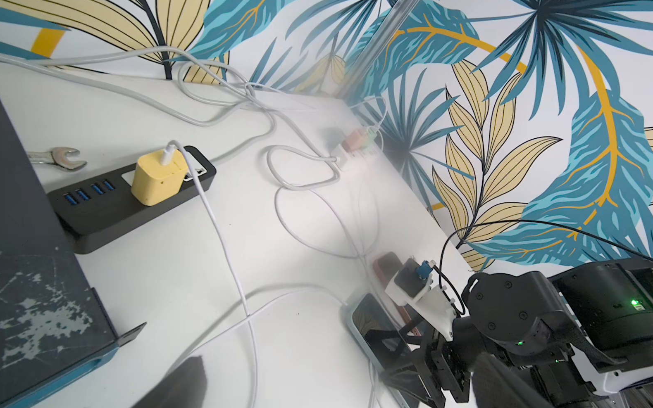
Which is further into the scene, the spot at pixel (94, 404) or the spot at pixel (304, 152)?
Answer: the spot at pixel (304, 152)
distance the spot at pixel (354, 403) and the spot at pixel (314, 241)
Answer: around 211 mm
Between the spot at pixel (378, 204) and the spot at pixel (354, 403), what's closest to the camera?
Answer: the spot at pixel (354, 403)
